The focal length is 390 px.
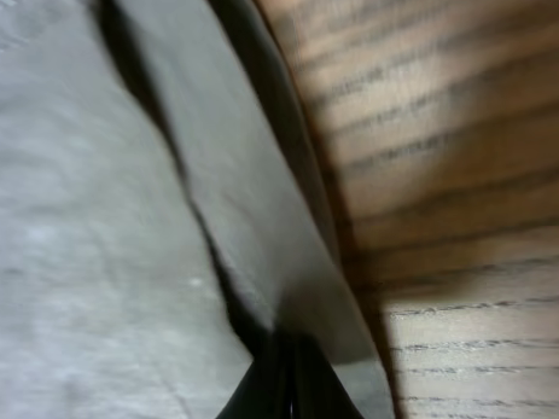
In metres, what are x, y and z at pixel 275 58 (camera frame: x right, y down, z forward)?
(-0.001, -0.032, 0.082)

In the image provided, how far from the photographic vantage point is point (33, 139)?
0.116 metres

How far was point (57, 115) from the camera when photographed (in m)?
0.108

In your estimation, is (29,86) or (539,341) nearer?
(539,341)

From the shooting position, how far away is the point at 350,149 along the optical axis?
0.276ft

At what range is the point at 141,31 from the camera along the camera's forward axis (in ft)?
0.292

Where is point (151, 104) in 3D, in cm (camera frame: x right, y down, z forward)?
(-3.1, -2.5, 9.5)

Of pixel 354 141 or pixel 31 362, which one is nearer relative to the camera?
pixel 354 141

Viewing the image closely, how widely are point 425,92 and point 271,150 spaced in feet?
0.113

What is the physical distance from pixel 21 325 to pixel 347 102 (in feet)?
0.500

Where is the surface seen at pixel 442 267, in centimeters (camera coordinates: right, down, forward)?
(3.6, 1.3, 8.6)

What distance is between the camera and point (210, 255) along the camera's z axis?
0.343 ft

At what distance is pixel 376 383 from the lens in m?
0.103

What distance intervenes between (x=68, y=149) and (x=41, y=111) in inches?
0.48

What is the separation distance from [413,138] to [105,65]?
7.5cm

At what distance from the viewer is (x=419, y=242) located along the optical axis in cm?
8.6

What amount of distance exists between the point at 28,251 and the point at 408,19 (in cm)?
13.7

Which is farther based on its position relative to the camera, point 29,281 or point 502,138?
point 29,281

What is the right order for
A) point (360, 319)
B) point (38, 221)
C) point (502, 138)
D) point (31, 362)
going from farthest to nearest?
point (31, 362)
point (38, 221)
point (360, 319)
point (502, 138)

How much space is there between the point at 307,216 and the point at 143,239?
51 mm

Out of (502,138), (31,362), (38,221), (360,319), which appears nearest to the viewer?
(502,138)

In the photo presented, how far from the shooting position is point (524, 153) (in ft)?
0.234

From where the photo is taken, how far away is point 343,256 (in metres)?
0.095
